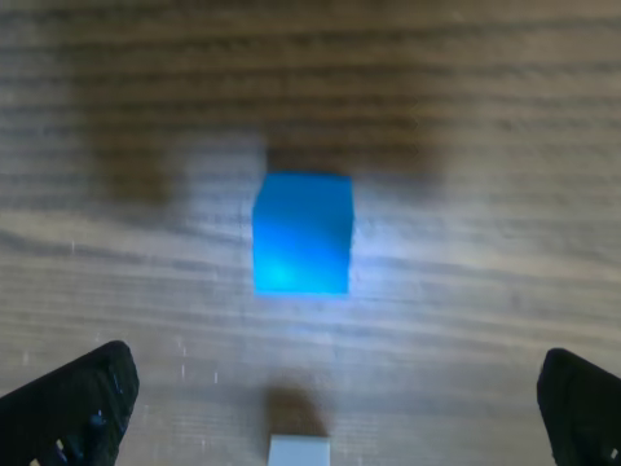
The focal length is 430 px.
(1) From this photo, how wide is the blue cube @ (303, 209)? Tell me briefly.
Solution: The blue cube @ (303, 209): about 0.025 m.
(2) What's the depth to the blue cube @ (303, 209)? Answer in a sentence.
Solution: The depth is 0.110 m.
